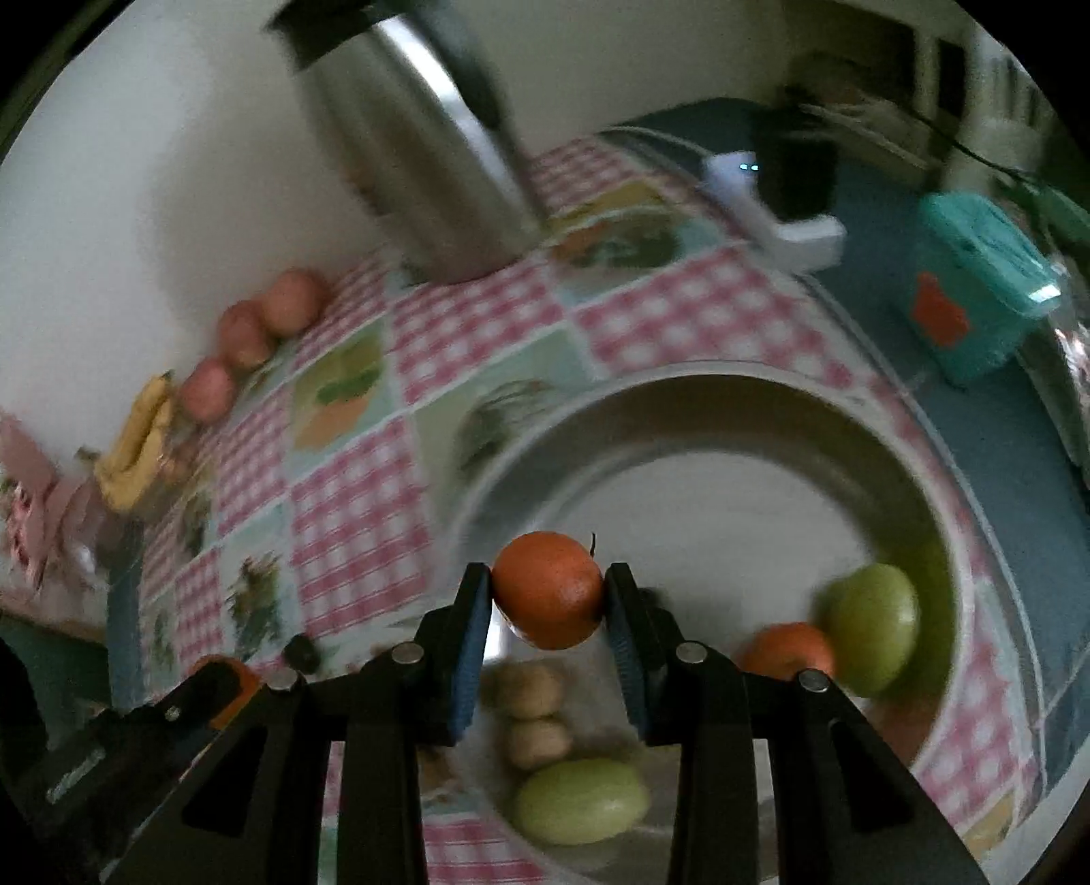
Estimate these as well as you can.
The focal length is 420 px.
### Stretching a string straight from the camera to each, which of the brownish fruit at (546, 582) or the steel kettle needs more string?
the steel kettle

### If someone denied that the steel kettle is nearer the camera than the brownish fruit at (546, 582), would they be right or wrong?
right

